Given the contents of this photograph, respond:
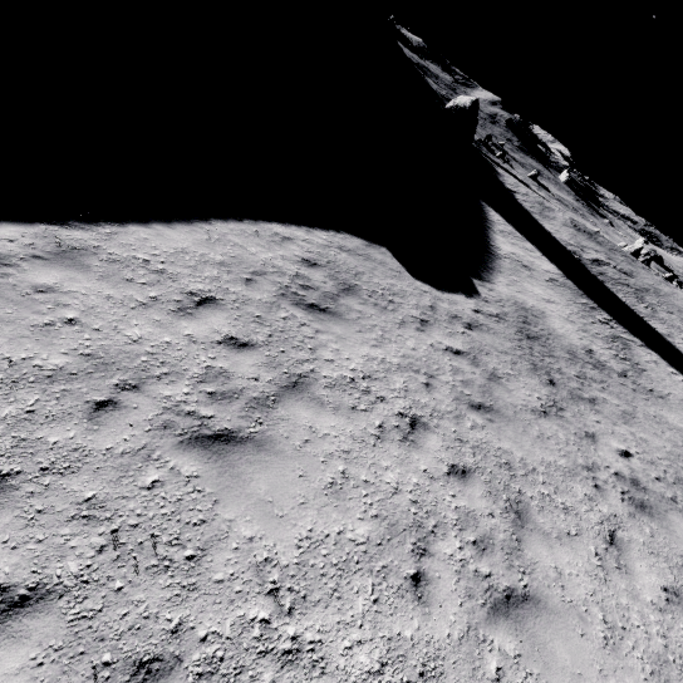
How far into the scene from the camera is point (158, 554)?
3.55m

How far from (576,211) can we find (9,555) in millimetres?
79053

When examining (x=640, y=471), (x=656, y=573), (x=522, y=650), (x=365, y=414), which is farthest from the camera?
(x=640, y=471)

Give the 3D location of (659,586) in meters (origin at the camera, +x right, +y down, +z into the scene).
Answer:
(5.25, 4.08, 6.81)

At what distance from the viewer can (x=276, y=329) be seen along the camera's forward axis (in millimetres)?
7126

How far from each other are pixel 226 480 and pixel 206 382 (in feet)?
4.95

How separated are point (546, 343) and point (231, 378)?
12.7 m

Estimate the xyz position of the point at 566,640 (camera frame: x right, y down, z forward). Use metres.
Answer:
(2.76, 3.70, 4.97)

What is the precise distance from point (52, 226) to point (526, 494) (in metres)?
9.15

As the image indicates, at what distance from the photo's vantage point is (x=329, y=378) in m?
6.78

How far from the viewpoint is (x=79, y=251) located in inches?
245

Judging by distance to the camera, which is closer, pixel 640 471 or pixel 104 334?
pixel 104 334

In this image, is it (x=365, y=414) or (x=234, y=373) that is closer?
(x=234, y=373)

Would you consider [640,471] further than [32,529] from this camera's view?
Yes

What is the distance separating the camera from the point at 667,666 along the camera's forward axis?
547 cm

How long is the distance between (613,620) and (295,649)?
15.8ft

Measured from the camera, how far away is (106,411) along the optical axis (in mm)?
4354

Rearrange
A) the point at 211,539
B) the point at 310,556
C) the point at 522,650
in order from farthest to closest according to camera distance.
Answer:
the point at 522,650 → the point at 310,556 → the point at 211,539

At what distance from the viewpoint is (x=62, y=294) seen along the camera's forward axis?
17.6 ft

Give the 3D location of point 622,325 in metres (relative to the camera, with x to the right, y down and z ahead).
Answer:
(14.65, -0.76, 22.12)

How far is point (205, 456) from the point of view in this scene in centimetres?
451

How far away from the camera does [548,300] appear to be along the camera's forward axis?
1975 cm

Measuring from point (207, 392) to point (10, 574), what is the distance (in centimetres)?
271
